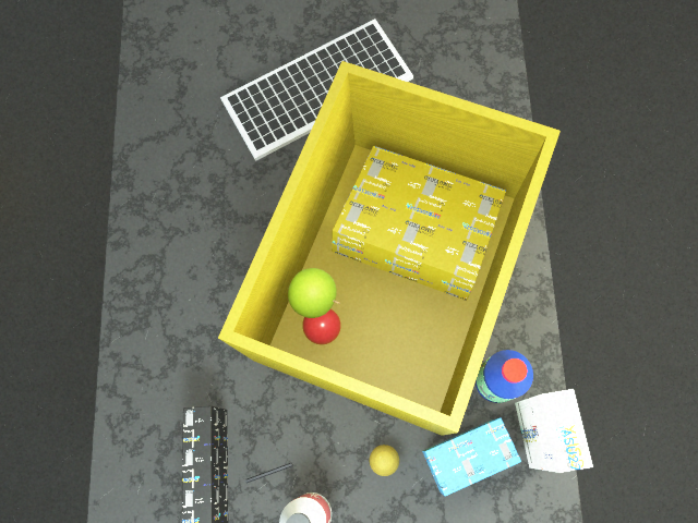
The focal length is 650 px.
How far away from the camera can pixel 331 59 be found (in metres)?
1.103

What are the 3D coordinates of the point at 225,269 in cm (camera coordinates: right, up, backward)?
(-19.5, -1.3, -102.9)

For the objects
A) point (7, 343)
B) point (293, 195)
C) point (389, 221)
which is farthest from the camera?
point (7, 343)

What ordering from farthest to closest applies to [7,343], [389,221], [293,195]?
[7,343] → [389,221] → [293,195]

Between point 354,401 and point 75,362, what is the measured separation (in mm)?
1289

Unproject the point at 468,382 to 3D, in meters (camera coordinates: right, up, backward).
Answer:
(0.137, -0.140, -0.745)

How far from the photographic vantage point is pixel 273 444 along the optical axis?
95.2 cm

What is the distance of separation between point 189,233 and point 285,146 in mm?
213

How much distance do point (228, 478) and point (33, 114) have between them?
5.661 feet

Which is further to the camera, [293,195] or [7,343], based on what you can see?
[7,343]

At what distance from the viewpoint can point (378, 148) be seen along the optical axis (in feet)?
3.289

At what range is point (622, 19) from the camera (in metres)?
2.167

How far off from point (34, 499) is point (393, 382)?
1.391 meters

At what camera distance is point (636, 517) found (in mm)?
1747

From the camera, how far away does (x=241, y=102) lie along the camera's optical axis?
109.3 centimetres

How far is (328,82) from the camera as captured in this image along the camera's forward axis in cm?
109.1

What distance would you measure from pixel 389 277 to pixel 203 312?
0.295 m

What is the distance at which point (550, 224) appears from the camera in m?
1.985

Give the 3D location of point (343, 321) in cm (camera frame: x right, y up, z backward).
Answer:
(-0.9, -9.3, -99.3)

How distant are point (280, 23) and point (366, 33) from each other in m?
0.157

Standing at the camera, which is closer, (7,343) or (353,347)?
(353,347)

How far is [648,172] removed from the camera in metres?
2.013
